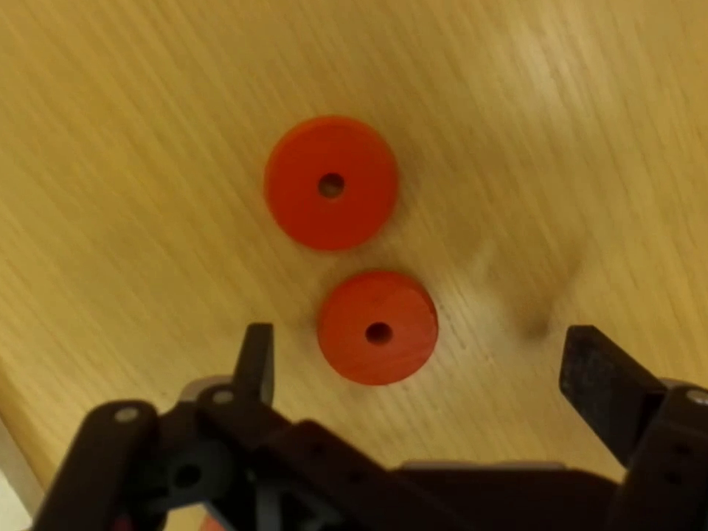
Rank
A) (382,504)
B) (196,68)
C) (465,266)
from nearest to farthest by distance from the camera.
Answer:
(382,504)
(196,68)
(465,266)

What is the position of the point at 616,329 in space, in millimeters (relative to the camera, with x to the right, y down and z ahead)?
(81, 20, 174)

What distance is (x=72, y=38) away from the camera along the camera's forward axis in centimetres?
13.3

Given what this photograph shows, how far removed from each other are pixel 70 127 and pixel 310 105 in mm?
65

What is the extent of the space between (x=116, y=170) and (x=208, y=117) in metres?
0.030

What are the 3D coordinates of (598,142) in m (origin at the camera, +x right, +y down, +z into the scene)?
(0.066, -0.033, 0.152)

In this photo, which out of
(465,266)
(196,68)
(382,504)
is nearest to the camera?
(382,504)

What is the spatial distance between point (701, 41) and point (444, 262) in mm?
86

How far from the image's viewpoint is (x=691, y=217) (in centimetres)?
16.2

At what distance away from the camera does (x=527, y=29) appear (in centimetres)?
14.1

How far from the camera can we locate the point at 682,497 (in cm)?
8.4

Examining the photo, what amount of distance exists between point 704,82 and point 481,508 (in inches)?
5.03

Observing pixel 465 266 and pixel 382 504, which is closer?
pixel 382 504

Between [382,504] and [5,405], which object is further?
[5,405]

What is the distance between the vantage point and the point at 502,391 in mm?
179

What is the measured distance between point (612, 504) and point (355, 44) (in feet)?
0.375

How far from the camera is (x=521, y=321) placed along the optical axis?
171 mm

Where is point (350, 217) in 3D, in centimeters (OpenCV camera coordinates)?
(-0.1, -1.3, 14.6)

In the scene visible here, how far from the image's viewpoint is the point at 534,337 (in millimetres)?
173

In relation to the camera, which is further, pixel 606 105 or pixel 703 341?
pixel 703 341

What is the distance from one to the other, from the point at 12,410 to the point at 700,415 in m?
0.191

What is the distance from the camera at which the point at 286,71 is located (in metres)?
0.140

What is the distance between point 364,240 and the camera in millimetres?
149
